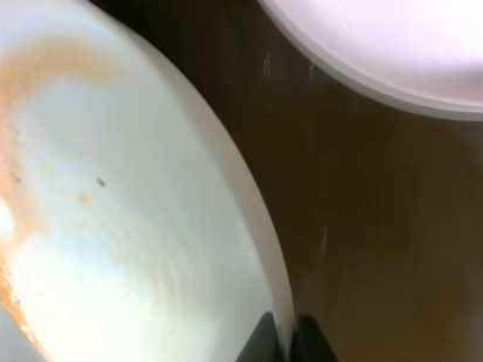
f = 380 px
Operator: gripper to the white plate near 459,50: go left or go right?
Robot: right
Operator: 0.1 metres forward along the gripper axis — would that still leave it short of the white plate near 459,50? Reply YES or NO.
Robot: NO
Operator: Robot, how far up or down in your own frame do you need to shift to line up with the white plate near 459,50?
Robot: 0.061 metres up
